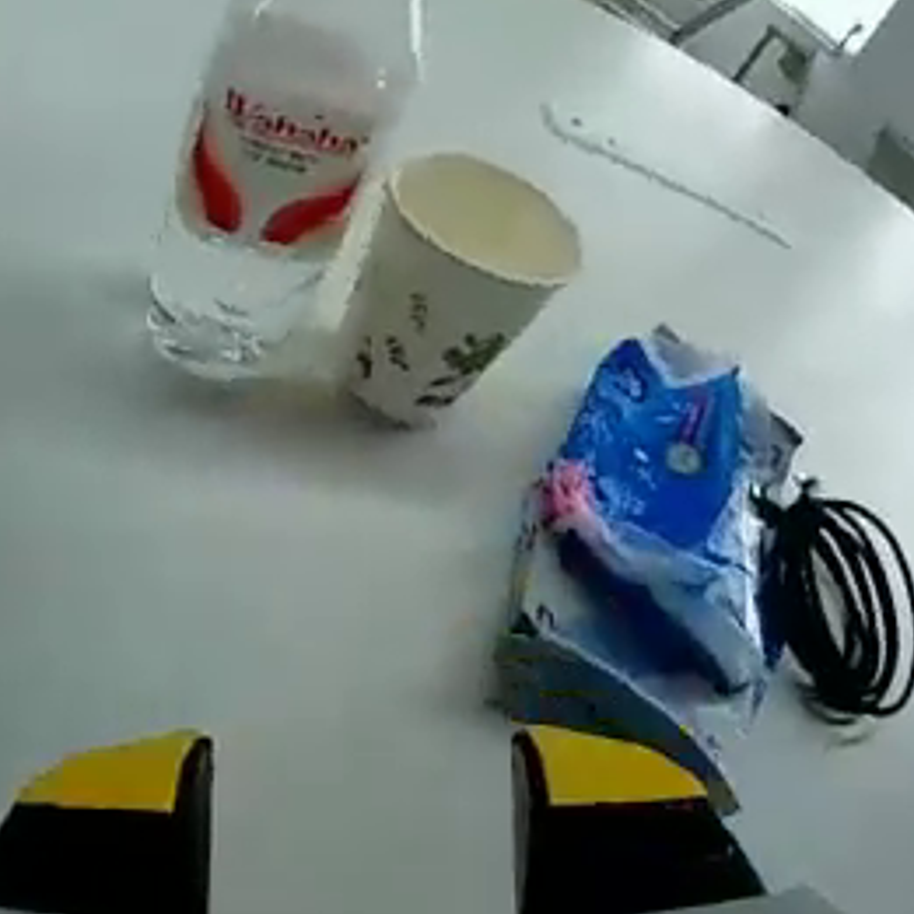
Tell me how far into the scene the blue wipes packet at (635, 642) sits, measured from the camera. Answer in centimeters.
22.1cm
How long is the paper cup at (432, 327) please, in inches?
3.8in
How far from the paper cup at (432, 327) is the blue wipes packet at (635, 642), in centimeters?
12.1cm
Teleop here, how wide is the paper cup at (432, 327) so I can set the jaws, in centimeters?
5.5cm
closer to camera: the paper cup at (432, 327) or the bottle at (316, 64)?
the bottle
